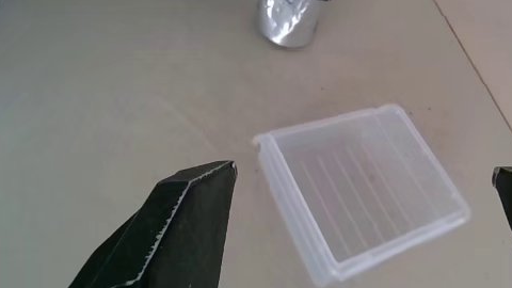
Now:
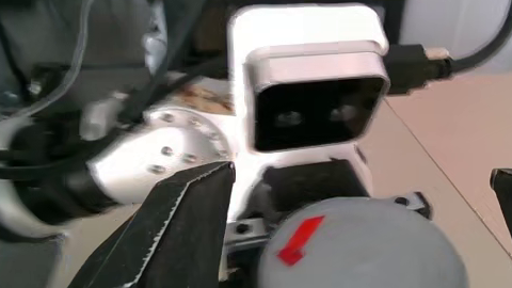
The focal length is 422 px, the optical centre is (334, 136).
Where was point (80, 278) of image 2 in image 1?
on the gripper
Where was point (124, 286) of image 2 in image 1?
on the gripper
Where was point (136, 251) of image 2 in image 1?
on the gripper
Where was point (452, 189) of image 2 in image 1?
out of view
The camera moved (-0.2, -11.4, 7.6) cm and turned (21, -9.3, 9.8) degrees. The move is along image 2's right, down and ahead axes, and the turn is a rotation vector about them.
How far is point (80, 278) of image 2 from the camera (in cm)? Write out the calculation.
Match in image 1: it moves with the camera, so can't triangulate
Estimated depth ≈ 5.9 cm
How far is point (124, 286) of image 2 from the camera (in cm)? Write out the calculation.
Match in image 1: it moves with the camera, so can't triangulate
Estimated depth ≈ 5.7 cm
